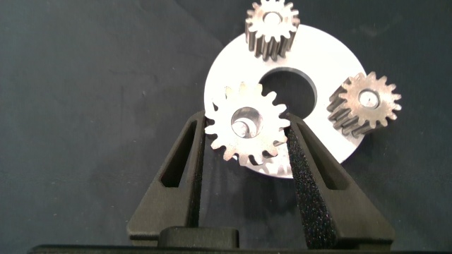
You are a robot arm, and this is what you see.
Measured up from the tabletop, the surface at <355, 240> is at 12 centimetres.
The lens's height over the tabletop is 20 centimetres.
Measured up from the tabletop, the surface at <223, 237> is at 13 centimetres.
